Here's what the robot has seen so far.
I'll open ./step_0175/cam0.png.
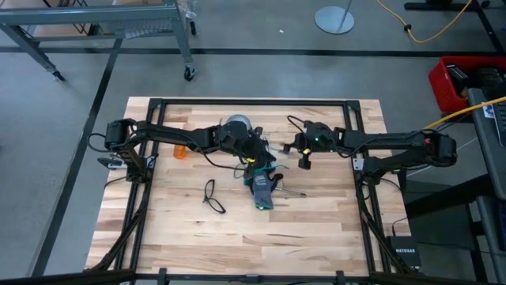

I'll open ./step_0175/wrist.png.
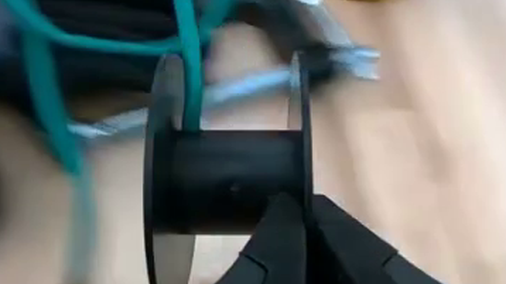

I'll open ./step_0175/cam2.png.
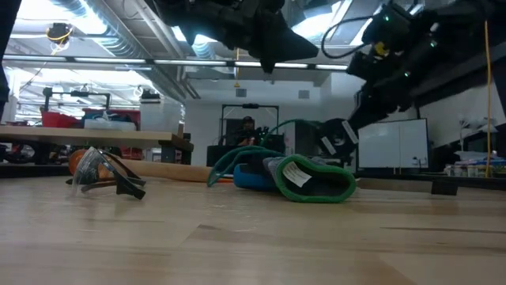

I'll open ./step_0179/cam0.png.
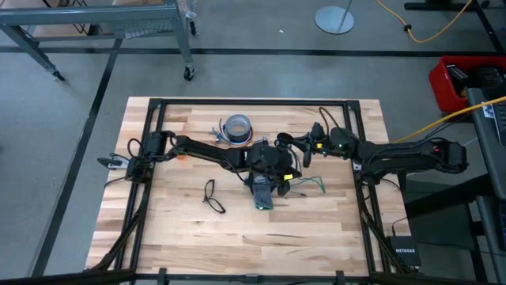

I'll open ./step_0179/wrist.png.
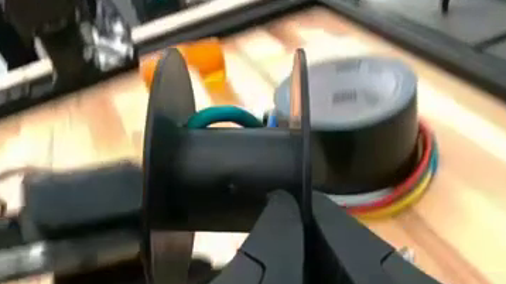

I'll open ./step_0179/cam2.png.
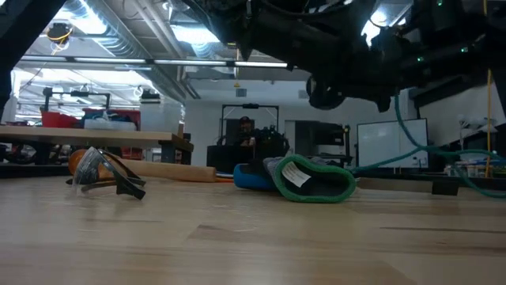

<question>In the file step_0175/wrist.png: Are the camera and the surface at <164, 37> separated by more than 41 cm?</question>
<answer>nope</answer>
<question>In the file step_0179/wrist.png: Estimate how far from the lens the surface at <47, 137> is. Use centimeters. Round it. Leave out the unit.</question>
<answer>55</answer>
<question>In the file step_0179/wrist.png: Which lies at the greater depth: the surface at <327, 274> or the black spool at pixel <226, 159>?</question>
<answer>black spool at pixel <226, 159></answer>
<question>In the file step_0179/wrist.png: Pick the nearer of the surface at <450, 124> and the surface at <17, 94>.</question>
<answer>surface at <450, 124></answer>
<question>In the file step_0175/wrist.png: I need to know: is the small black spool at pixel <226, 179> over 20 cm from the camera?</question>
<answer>nope</answer>
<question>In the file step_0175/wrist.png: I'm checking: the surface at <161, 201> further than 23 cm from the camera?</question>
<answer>nope</answer>
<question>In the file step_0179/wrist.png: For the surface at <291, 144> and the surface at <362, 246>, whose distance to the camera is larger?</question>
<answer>surface at <291, 144></answer>
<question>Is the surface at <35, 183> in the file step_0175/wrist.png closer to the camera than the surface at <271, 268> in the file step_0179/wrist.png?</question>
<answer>nope</answer>
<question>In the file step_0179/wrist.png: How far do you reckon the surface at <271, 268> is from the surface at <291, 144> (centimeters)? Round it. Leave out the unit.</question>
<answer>5</answer>
